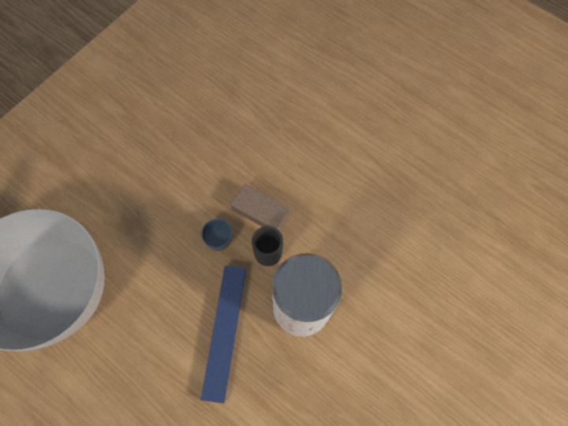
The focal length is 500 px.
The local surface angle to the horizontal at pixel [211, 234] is 0°.
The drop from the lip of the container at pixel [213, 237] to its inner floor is 0.6 in.
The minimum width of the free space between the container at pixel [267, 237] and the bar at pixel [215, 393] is 0.7 in.
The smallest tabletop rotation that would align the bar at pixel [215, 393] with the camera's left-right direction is 82°.
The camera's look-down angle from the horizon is 70°.
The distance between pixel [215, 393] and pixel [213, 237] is 7.0 in.
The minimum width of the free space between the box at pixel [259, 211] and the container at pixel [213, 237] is 0.8 in.
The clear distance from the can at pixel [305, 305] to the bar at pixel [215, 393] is 1.5 in.
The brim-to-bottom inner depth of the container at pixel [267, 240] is 1.7 in.
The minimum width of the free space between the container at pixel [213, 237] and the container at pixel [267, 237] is 1.1 in.
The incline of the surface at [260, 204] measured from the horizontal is 0°.
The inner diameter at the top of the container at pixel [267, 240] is 1.2 in.
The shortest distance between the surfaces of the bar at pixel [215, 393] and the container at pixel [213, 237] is 0.8 in.
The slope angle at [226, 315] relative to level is 0°.
